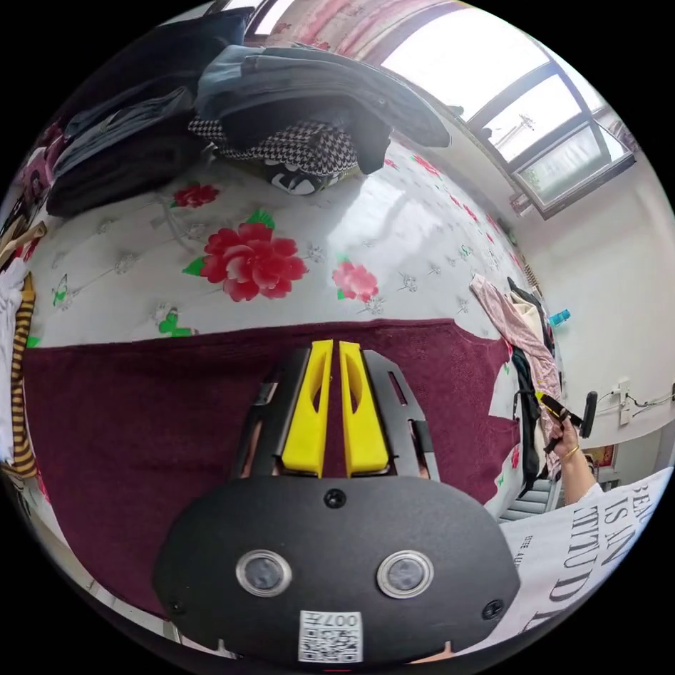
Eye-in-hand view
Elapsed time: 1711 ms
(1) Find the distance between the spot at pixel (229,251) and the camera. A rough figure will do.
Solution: 249 millimetres
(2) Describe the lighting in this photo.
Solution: bright daylight from a window
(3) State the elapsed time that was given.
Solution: The elapsed time given is 1711 ms.
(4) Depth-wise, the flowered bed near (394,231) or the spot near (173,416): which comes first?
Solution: the spot near (173,416)
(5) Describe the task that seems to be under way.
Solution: Someone seems to be folding clothes using hand-held grippers.
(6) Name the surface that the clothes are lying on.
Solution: a bed with a floral cover
